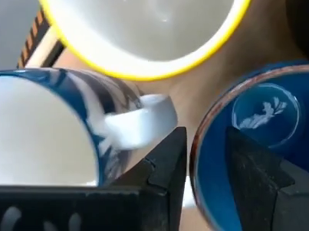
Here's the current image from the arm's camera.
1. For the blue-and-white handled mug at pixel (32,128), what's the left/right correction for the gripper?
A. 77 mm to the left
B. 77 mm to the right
A. 77 mm to the left
